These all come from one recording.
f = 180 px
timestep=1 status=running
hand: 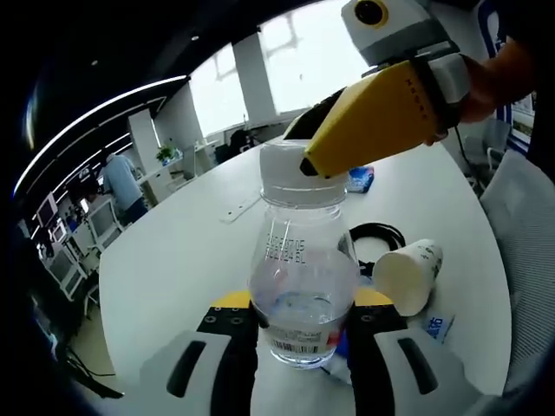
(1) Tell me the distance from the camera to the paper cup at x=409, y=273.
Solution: 5.6 inches
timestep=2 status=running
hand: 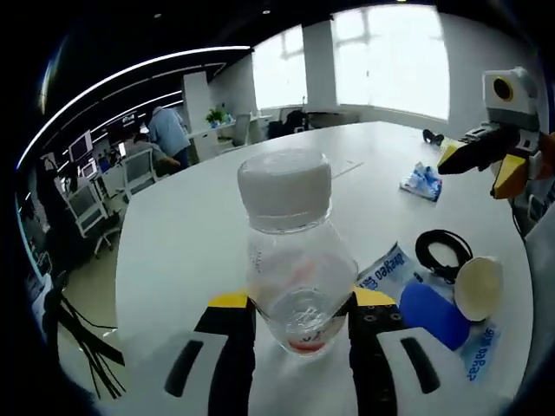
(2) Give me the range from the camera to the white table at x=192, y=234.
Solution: 12.6 inches
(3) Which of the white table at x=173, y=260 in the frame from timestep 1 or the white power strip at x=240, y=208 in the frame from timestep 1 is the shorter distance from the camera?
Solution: The white table
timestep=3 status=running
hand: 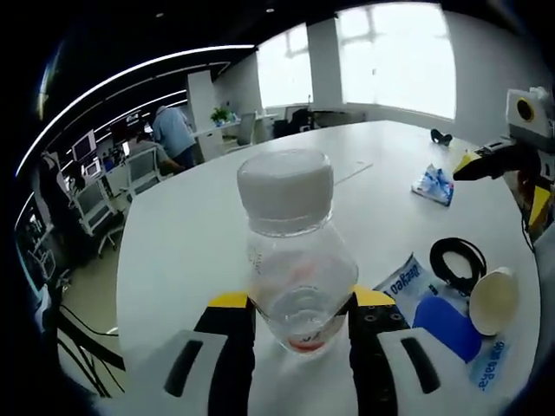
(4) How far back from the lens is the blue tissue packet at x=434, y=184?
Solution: 12.8 inches
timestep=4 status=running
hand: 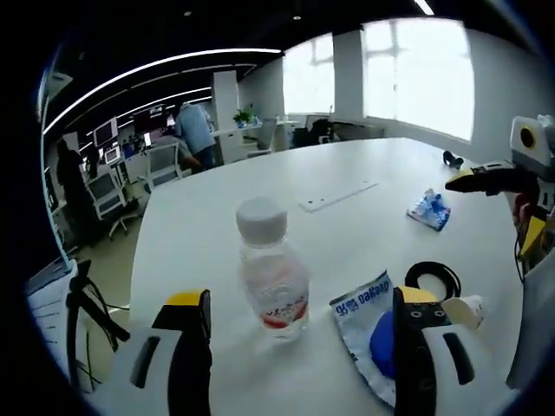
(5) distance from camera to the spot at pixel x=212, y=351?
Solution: 6.6 inches
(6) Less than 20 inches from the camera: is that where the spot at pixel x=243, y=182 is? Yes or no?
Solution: No
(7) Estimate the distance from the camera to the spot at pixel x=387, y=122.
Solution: 87.5 inches
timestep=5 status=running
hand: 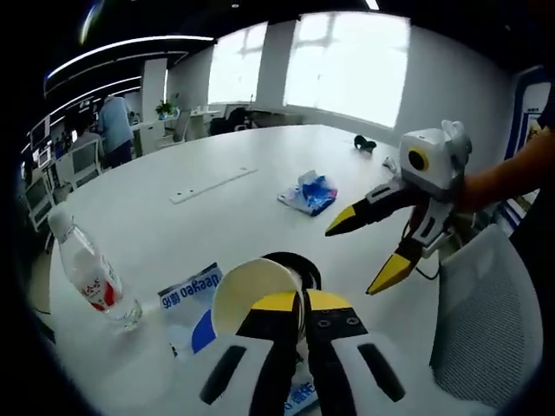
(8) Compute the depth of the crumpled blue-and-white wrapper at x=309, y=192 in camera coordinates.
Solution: 17.3 inches
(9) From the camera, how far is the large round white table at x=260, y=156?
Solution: 27.3 inches
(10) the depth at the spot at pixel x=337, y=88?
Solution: 81.4 inches
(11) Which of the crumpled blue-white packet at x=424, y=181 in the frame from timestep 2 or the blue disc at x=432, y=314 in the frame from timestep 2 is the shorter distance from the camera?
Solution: The blue disc
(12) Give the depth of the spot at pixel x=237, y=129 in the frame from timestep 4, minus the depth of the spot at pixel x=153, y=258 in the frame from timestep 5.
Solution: 99.4 inches
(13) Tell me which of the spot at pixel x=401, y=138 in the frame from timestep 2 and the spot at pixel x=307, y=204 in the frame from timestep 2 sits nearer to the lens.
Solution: The spot at pixel x=307, y=204 in the frame from timestep 2
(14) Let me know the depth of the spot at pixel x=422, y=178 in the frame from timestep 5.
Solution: 6.3 inches
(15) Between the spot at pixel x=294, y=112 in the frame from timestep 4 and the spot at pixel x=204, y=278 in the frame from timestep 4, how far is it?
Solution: 173.0 inches
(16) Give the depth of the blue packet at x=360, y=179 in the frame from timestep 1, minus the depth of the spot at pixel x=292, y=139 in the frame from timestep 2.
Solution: -19.1 inches
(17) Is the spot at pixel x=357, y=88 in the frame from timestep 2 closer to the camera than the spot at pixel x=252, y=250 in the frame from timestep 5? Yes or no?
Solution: No
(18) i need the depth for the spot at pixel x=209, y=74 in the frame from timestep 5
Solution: 120.5 inches
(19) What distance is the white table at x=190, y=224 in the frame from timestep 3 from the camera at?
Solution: 13.8 inches
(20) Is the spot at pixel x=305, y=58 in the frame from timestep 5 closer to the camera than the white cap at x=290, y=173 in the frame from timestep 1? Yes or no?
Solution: No
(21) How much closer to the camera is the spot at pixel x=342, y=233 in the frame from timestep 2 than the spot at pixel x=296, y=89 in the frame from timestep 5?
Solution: 82.8 inches
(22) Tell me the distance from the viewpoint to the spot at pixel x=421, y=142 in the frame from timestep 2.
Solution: 34.6 inches
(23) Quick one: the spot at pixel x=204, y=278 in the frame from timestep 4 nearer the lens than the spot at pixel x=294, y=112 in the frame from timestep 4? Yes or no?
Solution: Yes
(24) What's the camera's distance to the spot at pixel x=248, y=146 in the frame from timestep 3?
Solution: 74.7 inches
